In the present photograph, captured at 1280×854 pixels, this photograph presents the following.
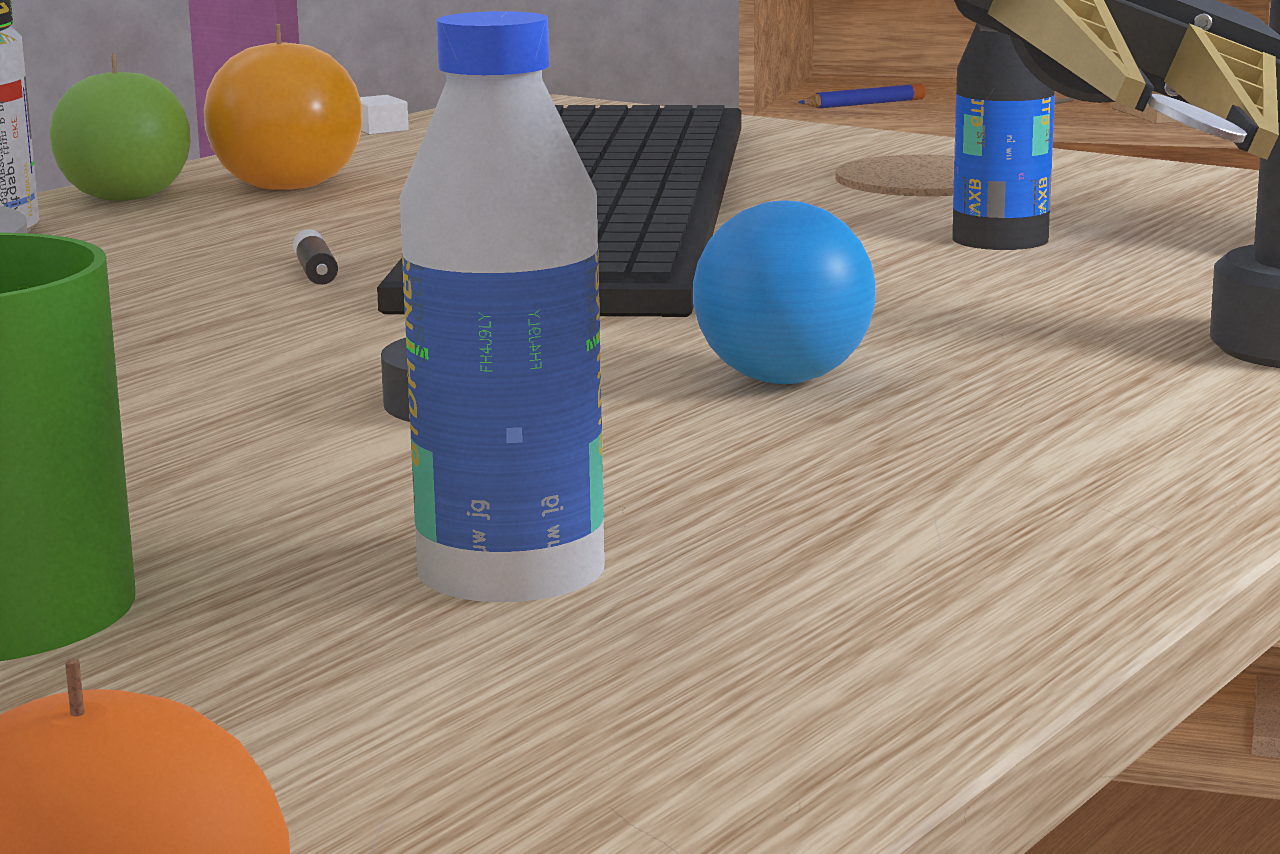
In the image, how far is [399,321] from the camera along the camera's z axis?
92.5cm

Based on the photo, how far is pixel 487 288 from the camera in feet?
1.98

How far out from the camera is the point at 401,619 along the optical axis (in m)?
0.62

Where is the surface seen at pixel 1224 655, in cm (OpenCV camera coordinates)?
(16.4, 6.4, 63.3)

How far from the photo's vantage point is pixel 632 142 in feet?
3.97

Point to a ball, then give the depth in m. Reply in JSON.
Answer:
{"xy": [784, 292], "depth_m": 0.792}

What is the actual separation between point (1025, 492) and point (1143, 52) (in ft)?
0.54

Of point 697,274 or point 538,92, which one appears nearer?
point 538,92

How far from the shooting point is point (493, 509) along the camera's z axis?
62.2 centimetres

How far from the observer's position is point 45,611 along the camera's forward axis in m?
0.60

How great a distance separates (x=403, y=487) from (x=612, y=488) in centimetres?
6.7

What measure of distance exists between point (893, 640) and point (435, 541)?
5.17 inches

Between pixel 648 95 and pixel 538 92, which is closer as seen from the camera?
pixel 538 92

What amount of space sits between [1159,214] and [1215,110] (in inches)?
22.98

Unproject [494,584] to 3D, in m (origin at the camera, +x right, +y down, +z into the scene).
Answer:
(-0.041, 0.044, 0.629)

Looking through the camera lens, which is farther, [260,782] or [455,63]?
[455,63]

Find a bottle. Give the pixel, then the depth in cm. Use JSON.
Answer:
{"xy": [1001, 148], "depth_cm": 101.7}

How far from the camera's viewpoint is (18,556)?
1.936 feet

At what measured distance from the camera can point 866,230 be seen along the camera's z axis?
1.07 meters
